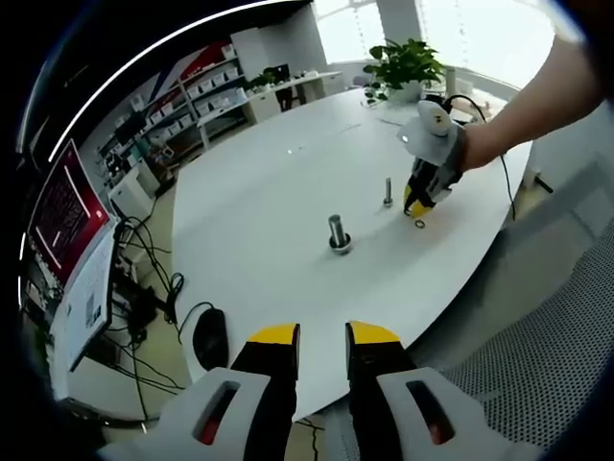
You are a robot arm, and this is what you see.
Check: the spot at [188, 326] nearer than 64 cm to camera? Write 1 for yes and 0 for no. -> 1
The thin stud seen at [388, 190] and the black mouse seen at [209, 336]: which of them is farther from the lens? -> It would be the thin stud.
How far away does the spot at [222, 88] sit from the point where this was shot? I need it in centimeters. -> Looks like 356 cm.
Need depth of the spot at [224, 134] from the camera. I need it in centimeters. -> The depth is 394 cm.
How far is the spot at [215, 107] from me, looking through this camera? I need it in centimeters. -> Looks like 376 cm.
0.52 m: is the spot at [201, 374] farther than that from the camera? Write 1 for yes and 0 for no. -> 0
